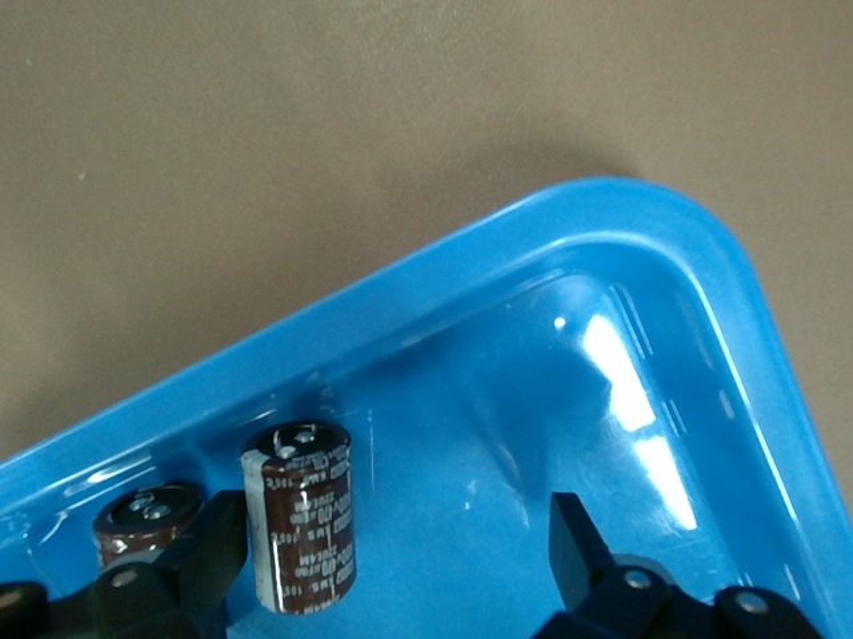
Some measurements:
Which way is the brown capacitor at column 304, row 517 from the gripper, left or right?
I'd say left.

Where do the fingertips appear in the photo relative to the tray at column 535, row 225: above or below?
In the photo, the fingertips are below the tray at column 535, row 225.

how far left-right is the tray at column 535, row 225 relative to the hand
Just about 33 millimetres right.

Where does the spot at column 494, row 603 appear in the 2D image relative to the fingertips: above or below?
In the 2D image, the spot at column 494, row 603 is below the fingertips.

